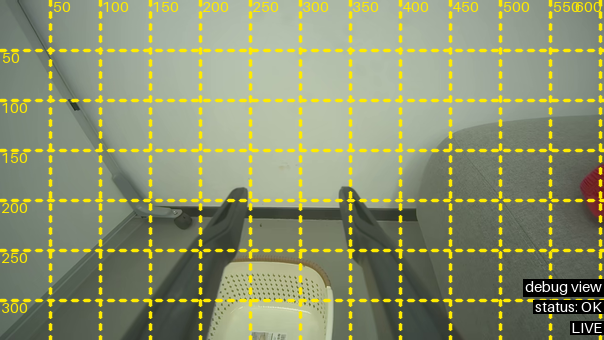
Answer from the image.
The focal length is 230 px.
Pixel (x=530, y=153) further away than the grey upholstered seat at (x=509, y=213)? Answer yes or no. Yes.
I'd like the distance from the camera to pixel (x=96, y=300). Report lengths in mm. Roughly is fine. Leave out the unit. 669
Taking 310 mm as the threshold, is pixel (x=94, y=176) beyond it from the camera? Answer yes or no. Yes.
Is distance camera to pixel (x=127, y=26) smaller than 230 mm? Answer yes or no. No.
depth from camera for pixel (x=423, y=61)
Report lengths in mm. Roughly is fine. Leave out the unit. 469
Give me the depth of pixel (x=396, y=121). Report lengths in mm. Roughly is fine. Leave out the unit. 552
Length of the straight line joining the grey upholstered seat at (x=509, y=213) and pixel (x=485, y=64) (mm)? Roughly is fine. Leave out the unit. 344
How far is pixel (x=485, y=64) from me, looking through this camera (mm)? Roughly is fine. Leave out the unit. 448
